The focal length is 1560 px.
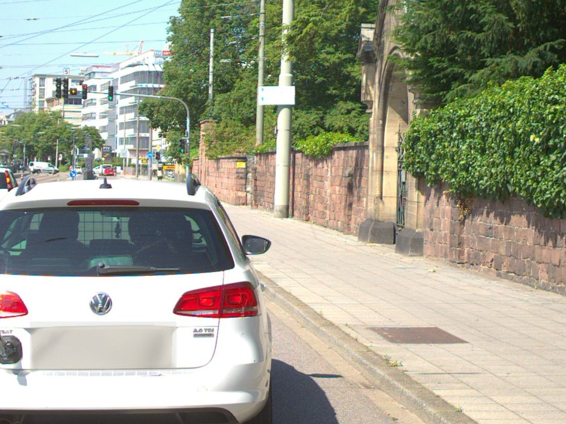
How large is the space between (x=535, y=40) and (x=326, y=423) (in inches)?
562

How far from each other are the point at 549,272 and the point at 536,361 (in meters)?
7.34

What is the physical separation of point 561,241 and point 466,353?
6.32 m

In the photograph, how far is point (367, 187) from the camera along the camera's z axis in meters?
32.6

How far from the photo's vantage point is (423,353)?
12.1 m

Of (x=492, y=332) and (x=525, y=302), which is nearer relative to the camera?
(x=492, y=332)

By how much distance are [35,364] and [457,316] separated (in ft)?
26.5

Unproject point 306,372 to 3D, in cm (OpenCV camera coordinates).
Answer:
(18, 119, 1156)

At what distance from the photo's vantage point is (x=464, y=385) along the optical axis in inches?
405

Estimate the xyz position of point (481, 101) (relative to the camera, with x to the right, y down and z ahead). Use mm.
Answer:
(2669, -1484, 20976)

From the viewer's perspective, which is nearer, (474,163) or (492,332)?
(492,332)

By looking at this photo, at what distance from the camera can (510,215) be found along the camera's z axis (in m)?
20.5

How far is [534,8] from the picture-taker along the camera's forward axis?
21.7 metres

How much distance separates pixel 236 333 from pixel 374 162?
23227 millimetres

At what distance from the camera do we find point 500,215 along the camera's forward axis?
2102 cm

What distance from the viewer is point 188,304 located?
7413 mm

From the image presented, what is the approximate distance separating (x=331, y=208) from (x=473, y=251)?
14659 mm

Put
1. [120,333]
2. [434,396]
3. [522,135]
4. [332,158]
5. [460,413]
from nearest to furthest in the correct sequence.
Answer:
1. [120,333]
2. [460,413]
3. [434,396]
4. [522,135]
5. [332,158]

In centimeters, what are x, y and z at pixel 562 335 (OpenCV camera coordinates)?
(233, 102, 1304)

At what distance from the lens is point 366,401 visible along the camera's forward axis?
33.2ft

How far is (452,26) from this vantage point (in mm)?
23243

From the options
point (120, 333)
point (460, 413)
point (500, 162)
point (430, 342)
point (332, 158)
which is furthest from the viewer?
point (332, 158)

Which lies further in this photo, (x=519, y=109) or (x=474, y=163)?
(x=474, y=163)
